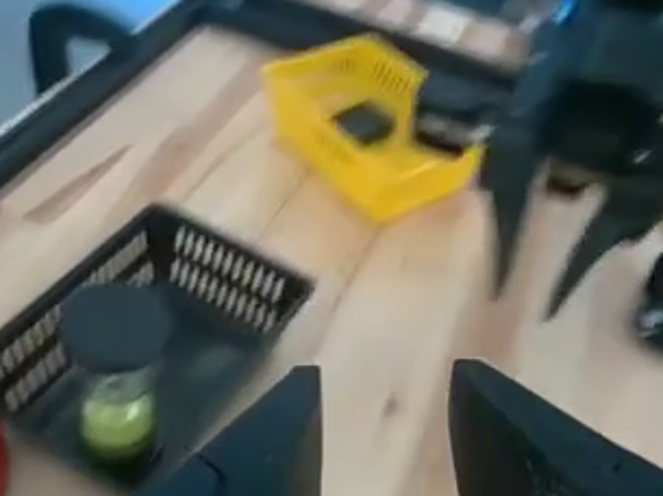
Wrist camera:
The Euclidean distance from the yellow bin at pixel (383, 79) to the black cap at pixel (118, 323) measures 15.0 in.
